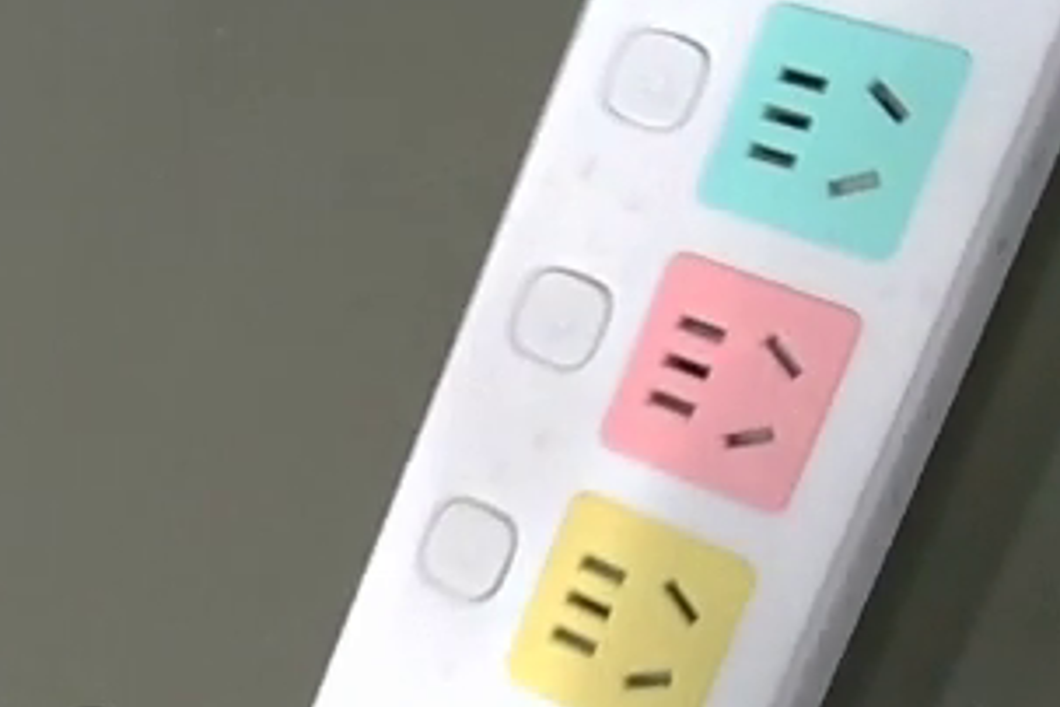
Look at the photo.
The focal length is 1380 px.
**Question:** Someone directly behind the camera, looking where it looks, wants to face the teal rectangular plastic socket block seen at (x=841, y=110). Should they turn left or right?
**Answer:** right

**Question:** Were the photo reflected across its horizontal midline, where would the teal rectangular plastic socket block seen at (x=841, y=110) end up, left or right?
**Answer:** right

